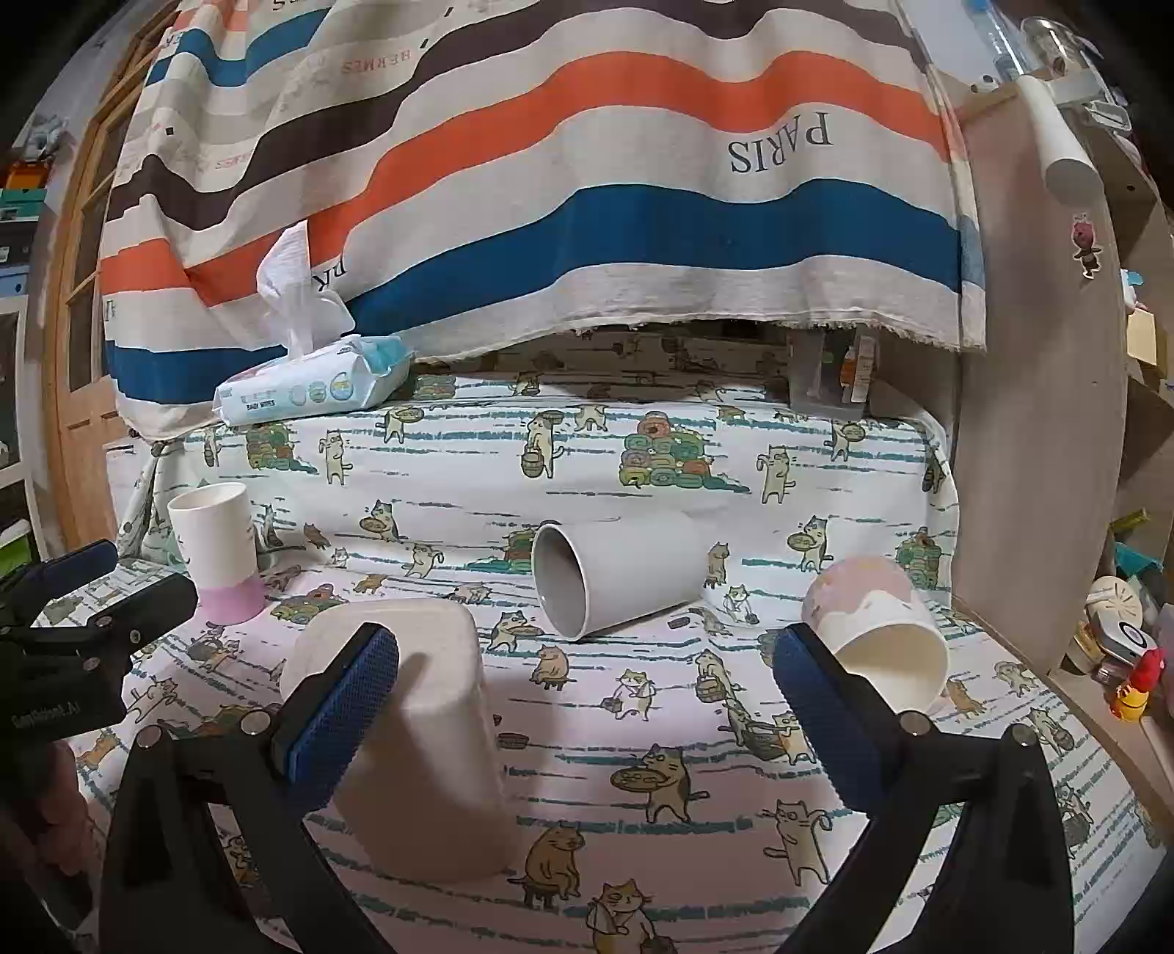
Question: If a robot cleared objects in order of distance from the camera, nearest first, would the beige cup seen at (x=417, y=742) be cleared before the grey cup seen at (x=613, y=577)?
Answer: Yes.

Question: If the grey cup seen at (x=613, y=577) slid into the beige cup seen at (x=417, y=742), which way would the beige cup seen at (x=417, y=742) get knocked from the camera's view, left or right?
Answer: Left.

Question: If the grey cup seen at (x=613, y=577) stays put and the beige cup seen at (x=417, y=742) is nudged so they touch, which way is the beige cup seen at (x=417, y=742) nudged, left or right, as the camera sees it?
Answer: Right.

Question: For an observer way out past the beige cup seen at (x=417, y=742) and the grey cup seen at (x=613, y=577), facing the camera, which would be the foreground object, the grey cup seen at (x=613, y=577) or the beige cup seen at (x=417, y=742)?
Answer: The grey cup.

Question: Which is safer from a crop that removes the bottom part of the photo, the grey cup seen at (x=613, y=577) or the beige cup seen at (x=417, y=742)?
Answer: The grey cup.

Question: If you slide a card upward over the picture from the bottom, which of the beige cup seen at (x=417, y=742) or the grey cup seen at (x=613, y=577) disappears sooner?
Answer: The beige cup.

